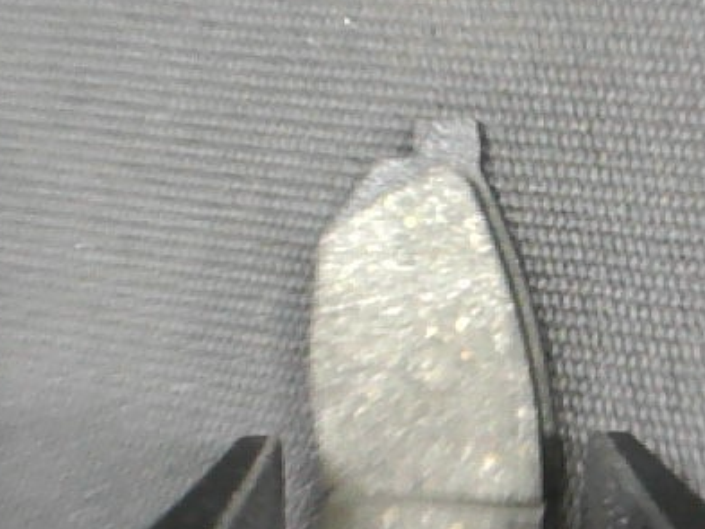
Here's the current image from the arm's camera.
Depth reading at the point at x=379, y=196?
Maybe 120 mm.

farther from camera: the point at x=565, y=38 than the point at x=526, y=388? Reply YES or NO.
YES

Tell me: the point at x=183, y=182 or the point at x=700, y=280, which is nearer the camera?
The closer one is the point at x=700, y=280.

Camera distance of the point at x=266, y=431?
154 mm, roughly.

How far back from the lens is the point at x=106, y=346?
Roughly 165 mm from the viewpoint.

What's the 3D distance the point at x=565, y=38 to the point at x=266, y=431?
That's roughly 83 mm.

